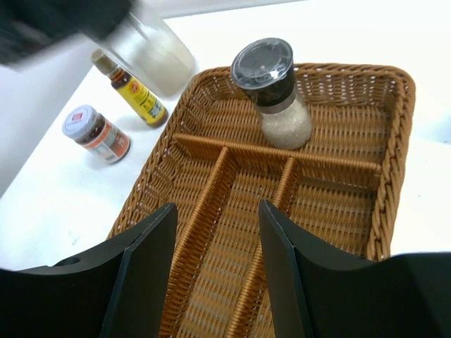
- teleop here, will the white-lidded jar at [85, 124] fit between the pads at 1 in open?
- No
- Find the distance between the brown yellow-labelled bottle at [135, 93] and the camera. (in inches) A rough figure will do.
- 17 in
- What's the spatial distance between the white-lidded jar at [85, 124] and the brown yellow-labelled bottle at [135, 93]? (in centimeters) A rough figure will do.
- 9 cm
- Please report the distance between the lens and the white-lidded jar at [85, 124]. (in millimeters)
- 420 mm
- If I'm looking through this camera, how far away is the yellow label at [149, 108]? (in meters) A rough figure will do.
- 0.46 m
